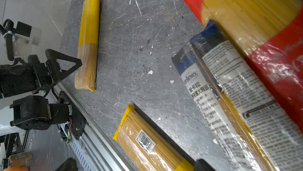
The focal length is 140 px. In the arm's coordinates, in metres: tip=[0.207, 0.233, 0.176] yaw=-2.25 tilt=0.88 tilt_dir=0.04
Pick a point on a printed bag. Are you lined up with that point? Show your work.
Printed bag: at (245, 122)
Spot straight below the gripper: (198, 130)
Error right in the image ≈ 0.063 m
Error up in the image ≈ 0.020 m
Image right, in the arm's axes = (cos(yaw), sin(yaw)) = (cos(-2.25), sin(-2.25)) = (-0.628, -0.778)
Image up, in the arm's axes = (-sin(yaw), cos(yaw)) = (0.778, -0.628)
Move = error right × image right + error up × image up = 0.063 × (-0.628, -0.778) + 0.020 × (0.778, -0.628) = (-0.024, -0.062) m
Target = tip + move = (0.207, 0.233) + (-0.024, -0.062) = (0.183, 0.171) m
Distance to move = √((-0.024)² + (-0.062)²) = 0.066 m
Lined up (within 0.02 m)? 0.066 ≥ 0.02, so no
